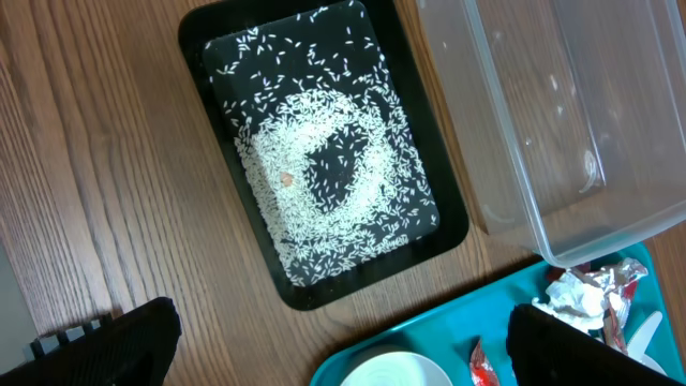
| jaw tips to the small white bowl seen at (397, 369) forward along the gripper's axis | 16.8 centimetres |
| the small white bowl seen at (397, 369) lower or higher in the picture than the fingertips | Lower |
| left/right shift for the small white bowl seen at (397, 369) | Right: 5.5 centimetres |
